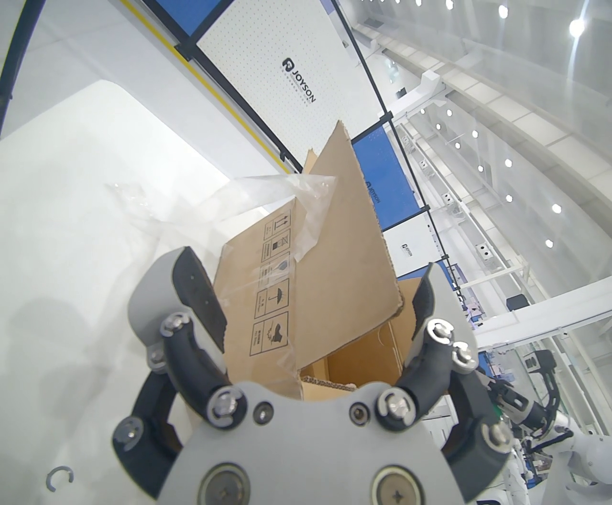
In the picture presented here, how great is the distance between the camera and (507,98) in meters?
4.286

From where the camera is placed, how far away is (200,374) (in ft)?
0.226

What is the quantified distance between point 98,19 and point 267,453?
2104 millimetres

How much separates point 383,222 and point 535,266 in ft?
14.497

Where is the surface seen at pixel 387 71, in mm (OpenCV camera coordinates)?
(1859, -4496, 5435)

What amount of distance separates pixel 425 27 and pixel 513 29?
237.3 cm

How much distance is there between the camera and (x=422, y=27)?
5038 mm

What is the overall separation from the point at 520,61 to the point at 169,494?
6.216m

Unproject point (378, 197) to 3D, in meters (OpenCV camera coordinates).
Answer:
(0.851, -0.698, 2.892)

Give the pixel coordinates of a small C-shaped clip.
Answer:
(59,478)

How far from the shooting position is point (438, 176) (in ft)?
19.981

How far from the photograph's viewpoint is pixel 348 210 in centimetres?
17.7

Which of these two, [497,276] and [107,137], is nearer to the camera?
[107,137]

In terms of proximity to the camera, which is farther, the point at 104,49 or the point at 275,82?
the point at 275,82

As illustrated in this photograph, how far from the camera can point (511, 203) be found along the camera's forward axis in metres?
5.295

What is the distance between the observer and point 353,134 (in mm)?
2325

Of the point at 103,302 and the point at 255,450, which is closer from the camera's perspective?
the point at 255,450

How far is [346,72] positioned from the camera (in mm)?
1893
